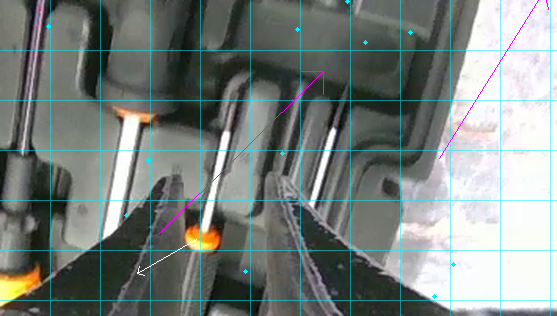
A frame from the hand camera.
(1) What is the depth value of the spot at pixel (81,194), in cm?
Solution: 21.8 centimetres.
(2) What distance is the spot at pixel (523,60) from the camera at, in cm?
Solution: 20.5 centimetres.
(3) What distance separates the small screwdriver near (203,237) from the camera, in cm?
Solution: 21.5 centimetres.
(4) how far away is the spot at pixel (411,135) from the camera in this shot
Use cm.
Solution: 19.2 centimetres.
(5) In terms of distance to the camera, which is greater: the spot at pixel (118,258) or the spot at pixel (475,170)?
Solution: The spot at pixel (475,170).
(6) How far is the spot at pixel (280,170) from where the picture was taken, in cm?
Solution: 20.6 centimetres.
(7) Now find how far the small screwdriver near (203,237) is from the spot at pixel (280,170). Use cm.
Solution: 3.4 centimetres.
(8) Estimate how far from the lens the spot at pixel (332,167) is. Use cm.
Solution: 20.3 centimetres.
